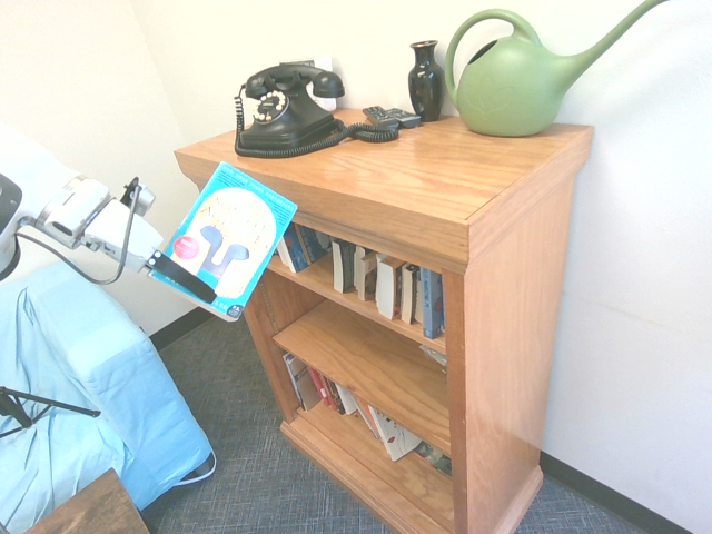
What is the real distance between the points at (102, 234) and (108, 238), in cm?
0.7
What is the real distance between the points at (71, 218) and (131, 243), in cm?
6.6
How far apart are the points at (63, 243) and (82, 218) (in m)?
0.080
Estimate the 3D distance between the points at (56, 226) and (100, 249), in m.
0.123
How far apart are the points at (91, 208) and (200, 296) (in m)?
0.178
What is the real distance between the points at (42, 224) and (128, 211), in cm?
11.3
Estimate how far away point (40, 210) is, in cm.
51.1
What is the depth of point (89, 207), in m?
0.491
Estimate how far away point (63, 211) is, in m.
0.491
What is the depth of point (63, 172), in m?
0.528
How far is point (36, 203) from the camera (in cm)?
50.8
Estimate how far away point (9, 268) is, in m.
0.573
